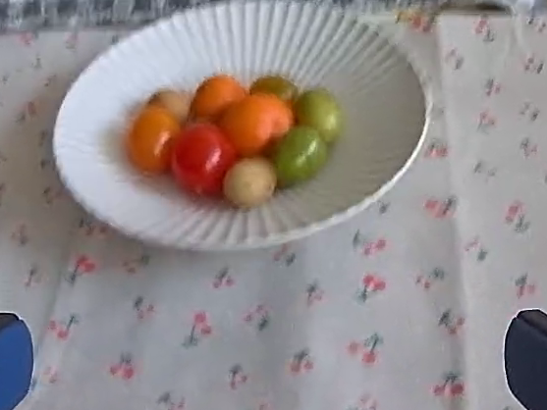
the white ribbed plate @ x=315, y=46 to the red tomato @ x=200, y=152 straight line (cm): 12.6
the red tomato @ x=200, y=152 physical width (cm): 3.3
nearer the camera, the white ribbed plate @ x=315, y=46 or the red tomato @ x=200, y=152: red tomato
